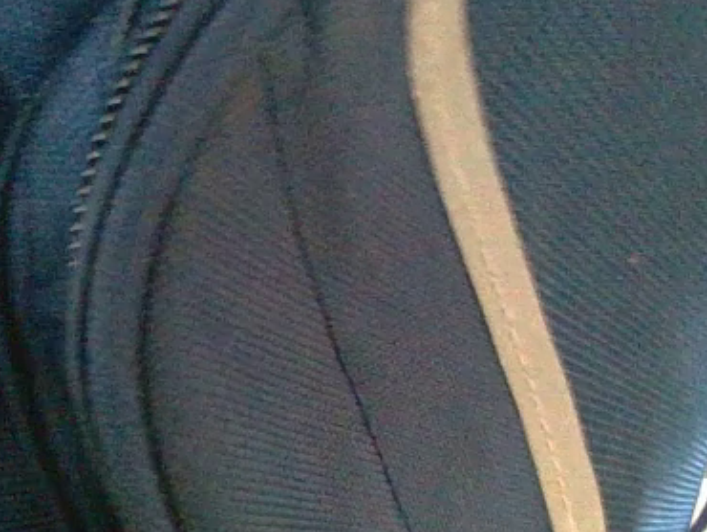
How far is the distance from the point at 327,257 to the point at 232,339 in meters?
0.018

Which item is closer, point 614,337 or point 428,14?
point 428,14

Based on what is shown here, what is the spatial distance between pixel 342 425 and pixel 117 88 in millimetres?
50

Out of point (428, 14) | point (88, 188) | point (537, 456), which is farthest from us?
point (537, 456)

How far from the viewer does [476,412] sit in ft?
0.381

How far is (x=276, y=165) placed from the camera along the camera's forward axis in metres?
0.084

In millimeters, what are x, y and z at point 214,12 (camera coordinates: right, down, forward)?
(-14, -25, 75)

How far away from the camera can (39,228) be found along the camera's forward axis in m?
0.078

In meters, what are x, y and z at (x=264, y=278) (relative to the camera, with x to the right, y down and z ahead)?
(-0.010, 0.001, 0.085)

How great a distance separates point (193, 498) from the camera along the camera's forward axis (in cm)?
7.7

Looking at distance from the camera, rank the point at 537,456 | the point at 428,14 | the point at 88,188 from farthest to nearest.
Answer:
the point at 537,456
the point at 428,14
the point at 88,188

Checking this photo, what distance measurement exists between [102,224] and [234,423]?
26 millimetres

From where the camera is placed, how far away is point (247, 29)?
3.00 inches

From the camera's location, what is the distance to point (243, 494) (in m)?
0.082

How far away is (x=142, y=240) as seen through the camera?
0.073 metres

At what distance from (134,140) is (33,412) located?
0.114ft

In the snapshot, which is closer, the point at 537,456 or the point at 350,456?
the point at 350,456

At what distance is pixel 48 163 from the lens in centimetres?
7.7

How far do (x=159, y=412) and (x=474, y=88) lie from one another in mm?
60

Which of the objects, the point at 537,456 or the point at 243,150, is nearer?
the point at 243,150

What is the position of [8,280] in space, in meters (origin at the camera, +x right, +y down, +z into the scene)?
(-0.039, 0.002, 0.081)

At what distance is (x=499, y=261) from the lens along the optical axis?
0.376 feet
